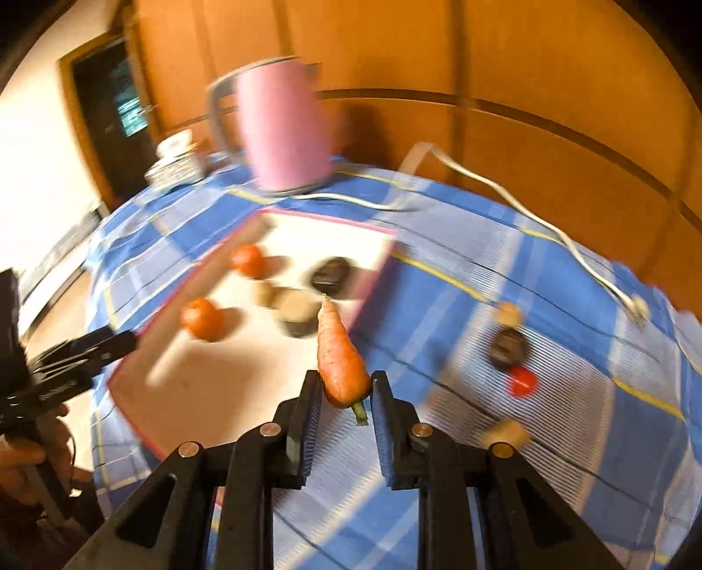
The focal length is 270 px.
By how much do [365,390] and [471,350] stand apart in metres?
0.147

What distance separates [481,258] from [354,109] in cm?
38.2

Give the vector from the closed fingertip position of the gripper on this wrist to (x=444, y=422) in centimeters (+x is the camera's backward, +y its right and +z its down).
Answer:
(-5.0, 7.3, 5.0)

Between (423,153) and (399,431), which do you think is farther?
(423,153)

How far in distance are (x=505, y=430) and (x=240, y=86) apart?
524 millimetres

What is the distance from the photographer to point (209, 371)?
0.715 feet

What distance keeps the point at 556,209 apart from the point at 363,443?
0.428m

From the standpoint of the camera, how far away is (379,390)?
4.04 inches

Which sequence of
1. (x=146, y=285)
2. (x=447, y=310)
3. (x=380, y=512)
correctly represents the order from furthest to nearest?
(x=146, y=285) > (x=447, y=310) > (x=380, y=512)

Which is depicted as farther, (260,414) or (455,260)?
(455,260)

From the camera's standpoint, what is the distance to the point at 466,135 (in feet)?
1.114

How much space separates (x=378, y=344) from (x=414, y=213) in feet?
0.703

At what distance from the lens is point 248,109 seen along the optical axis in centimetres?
31.7

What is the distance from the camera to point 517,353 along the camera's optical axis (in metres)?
0.186

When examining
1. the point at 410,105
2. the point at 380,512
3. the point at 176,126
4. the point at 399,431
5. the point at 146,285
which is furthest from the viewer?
the point at 176,126

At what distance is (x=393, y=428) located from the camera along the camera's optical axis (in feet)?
0.261

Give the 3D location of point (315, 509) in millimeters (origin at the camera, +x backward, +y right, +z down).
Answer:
(-143, -20, 137)

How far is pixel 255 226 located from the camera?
1.110 ft

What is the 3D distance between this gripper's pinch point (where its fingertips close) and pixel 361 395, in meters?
0.020

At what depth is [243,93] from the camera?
0.297m

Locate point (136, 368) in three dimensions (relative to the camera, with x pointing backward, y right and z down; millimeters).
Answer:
(-214, -217, 65)

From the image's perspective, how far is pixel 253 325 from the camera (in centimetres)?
24.7

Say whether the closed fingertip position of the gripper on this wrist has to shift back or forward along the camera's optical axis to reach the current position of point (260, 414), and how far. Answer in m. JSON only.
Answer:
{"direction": "forward", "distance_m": 0.062}

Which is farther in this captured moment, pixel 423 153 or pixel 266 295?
pixel 423 153

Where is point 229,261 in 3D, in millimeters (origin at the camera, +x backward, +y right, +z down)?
(-310, -143, -55)

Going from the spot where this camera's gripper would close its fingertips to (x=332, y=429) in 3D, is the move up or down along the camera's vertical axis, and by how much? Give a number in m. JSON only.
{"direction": "down", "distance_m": 0.054}

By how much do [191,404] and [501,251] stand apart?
0.376 meters
